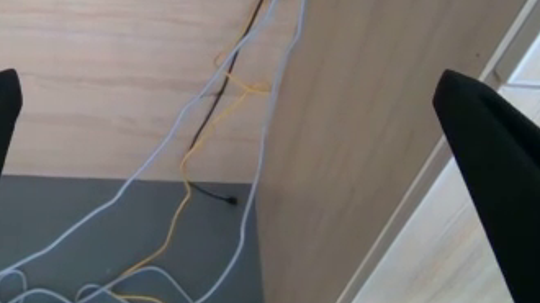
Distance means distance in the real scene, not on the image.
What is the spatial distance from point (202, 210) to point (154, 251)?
0.132 meters

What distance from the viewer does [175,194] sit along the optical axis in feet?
3.836

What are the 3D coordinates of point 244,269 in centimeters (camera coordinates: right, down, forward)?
(-5.4, 23.4, 110.9)

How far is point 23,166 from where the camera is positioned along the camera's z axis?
44.44 inches

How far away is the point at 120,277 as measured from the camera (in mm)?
1058

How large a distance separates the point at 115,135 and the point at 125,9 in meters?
0.312

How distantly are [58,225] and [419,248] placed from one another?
0.796m

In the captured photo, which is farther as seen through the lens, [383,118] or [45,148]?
[45,148]

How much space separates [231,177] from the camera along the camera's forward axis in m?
1.195

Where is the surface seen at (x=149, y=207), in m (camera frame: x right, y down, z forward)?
(-0.255, 0.120, 1.146)

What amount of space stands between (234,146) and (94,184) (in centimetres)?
32.2

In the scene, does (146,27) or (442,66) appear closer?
(442,66)

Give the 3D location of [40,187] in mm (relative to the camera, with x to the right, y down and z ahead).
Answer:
(-494, 81, 1135)

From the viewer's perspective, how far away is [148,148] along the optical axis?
1108mm

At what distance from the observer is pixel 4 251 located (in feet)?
3.439

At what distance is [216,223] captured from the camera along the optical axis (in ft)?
3.765

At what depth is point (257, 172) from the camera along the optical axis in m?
1.160

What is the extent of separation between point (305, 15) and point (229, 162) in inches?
16.58

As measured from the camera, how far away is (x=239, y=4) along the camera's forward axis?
0.852 m

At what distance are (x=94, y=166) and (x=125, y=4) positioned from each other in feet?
1.422

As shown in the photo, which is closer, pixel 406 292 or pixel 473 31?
pixel 473 31

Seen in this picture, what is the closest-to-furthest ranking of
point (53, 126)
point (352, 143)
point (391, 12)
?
point (391, 12), point (352, 143), point (53, 126)

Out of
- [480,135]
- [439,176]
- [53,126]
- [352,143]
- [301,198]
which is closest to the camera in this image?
[480,135]
